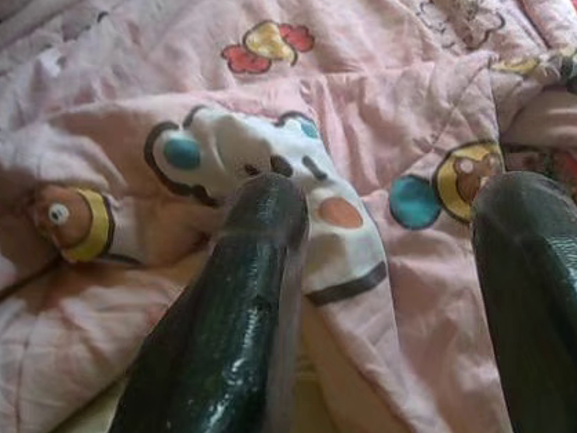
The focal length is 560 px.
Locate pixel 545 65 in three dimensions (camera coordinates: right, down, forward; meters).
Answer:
(0.195, -0.114, 0.394)

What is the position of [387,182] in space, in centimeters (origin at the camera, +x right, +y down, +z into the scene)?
(7.0, -2.4, 38.8)

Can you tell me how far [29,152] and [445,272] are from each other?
0.934 ft

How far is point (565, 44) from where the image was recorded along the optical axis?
0.52 m

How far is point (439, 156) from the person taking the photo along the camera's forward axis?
1.240 ft

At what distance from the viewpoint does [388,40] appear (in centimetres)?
56.1

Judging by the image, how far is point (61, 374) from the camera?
340 mm

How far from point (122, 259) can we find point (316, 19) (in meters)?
0.34

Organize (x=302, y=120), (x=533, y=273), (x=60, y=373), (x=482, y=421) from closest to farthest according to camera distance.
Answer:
(x=533, y=273) → (x=482, y=421) → (x=60, y=373) → (x=302, y=120)

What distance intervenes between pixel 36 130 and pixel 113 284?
0.13 meters

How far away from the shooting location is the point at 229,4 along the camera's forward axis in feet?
1.91

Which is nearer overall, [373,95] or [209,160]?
[209,160]

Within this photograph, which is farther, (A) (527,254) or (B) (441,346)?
(B) (441,346)

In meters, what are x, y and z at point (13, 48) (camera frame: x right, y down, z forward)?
(-0.260, -0.160, 0.541)

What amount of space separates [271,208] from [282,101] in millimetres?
370

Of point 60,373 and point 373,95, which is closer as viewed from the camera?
point 60,373

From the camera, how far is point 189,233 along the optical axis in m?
0.38

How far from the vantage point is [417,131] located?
0.40 meters

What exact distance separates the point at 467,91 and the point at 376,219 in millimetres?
119

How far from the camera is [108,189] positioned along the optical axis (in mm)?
374

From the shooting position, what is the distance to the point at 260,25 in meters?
0.57

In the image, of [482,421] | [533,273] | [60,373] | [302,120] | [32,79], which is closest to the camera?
[533,273]

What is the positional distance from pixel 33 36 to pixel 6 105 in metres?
0.13
